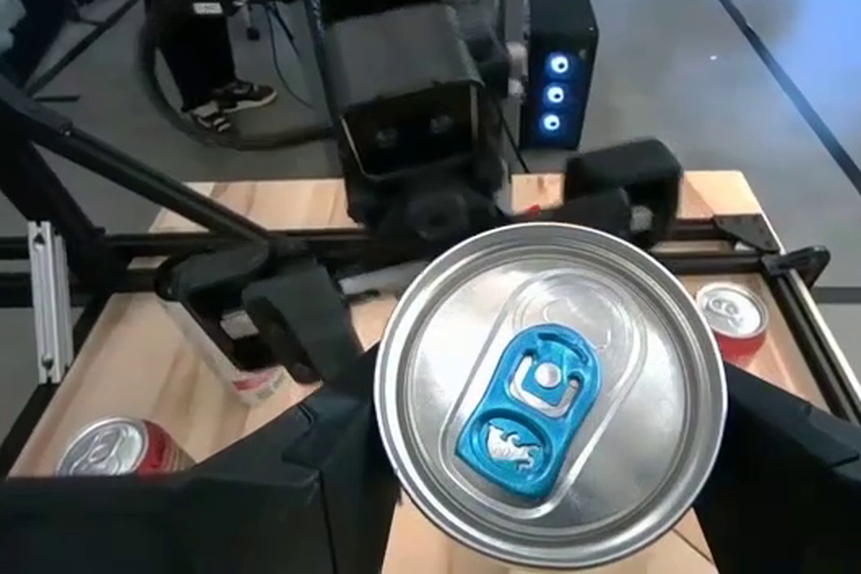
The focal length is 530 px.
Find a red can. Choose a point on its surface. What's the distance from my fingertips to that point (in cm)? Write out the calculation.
Where the fingertips would meet: pixel (548, 371), depth: about 10.9 cm
Red can: pixel (735, 311), depth: about 41.6 cm
Ahead = object depth - fingertip depth = 41.6 - 10.9 = 30.7 cm
Right of the fingertips: about 17.6 cm
Down from the fingertips: about 0.6 cm
Total distance = sqrt(ahead^2 + right^2 + down^2) = sqrt(30.7^2 + 17.6^2 + 0.6^2) = 35.4 cm
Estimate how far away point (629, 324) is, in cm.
8.3
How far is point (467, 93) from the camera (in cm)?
17.6
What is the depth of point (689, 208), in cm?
67.6
